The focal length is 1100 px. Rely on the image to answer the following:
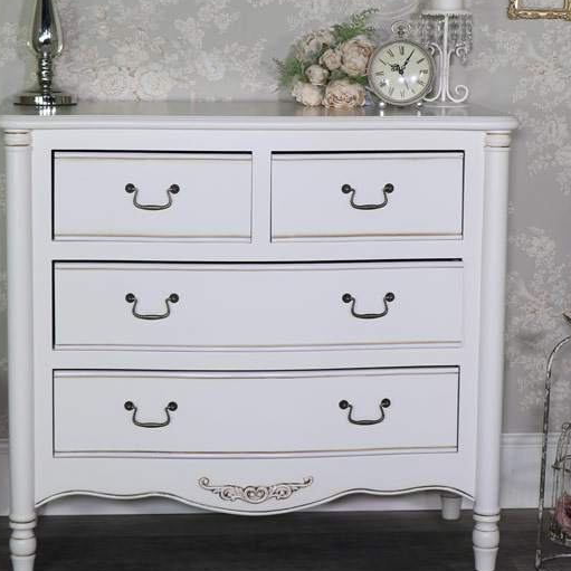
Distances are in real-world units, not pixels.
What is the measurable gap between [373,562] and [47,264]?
1074 millimetres

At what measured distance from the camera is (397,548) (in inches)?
110

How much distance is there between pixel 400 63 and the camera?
2.63 m

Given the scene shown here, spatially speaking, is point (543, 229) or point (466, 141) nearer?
point (466, 141)

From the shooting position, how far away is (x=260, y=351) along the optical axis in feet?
7.99

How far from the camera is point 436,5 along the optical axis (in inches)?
107

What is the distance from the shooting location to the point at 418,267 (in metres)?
2.44

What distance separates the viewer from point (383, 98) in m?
2.64

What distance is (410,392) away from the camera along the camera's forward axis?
8.17ft

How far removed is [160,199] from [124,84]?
1.96ft

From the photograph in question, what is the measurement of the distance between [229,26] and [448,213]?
82cm

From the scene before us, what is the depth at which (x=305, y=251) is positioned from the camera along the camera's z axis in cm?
241

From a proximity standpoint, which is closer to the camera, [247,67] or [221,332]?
[221,332]

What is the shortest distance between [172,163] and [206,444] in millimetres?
626

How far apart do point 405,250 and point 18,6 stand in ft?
3.91

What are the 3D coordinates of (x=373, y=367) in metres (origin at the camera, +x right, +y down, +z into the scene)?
(0.20, 0.18, 2.47)

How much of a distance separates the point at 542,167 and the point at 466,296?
0.66 m

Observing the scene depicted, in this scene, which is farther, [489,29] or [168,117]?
[489,29]

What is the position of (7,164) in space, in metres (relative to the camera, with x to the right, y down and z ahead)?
(-0.59, -0.26, 2.32)

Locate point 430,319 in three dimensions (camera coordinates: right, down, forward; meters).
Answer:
(0.32, 0.07, 2.47)

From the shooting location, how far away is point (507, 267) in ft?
9.85
